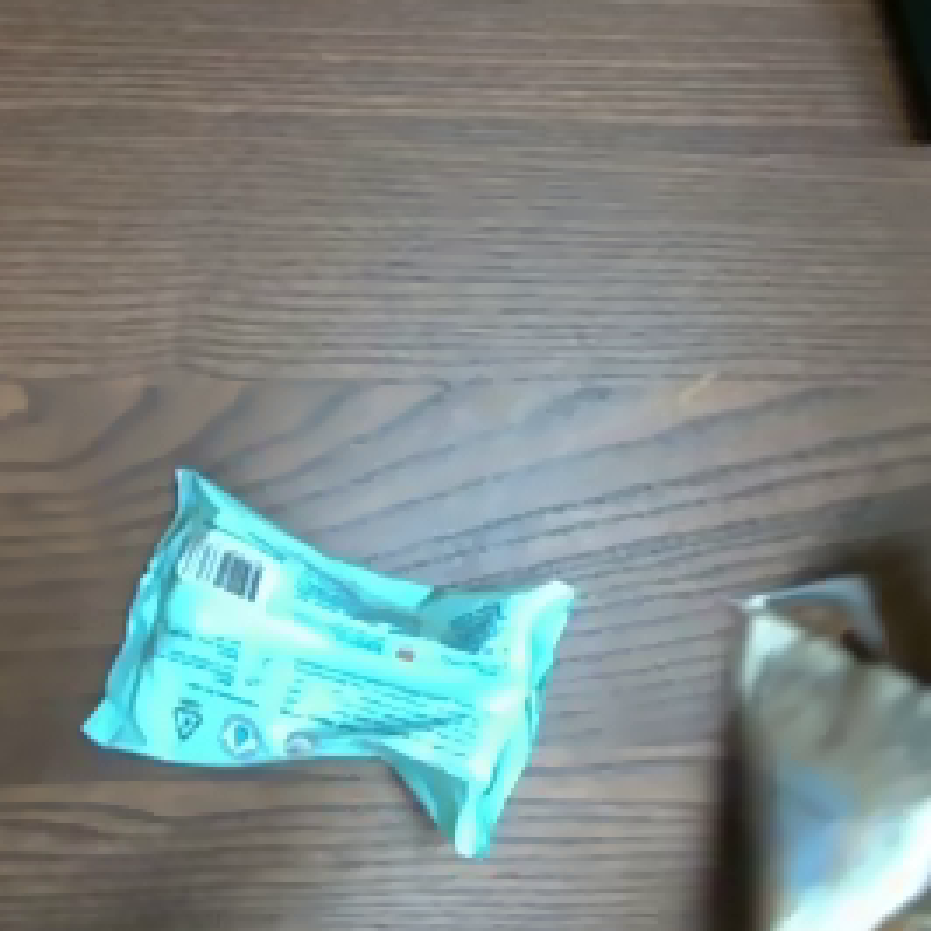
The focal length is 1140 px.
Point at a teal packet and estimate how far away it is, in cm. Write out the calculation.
Position in the image: (299, 659)
Edge pixels: (133, 604), (538, 726)
Span in the image = √((538 - 133)² + (726 - 604)²) = 423 px
Real span ≈ 12.7 cm
Depth = focal length × real span / span in the image = 1140 × 12.7 / 423 = 34.2 cm
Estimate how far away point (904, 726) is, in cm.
34.0
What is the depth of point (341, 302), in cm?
36.9
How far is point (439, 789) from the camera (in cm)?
33.0
